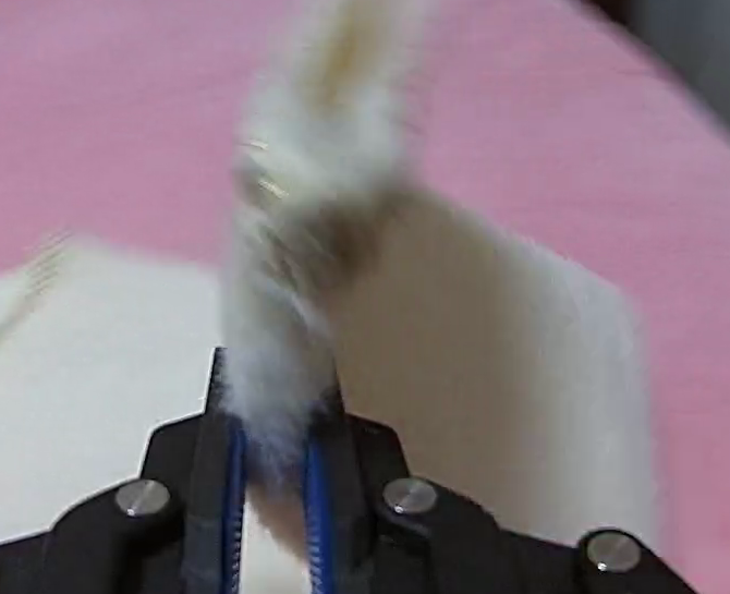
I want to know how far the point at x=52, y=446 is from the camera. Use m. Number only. 0.301
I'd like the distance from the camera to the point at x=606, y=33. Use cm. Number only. 64.7
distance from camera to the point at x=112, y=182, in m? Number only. 0.516
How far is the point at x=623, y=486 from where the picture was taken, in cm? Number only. 28.0
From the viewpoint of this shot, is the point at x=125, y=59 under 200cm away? Yes
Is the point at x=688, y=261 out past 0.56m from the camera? No
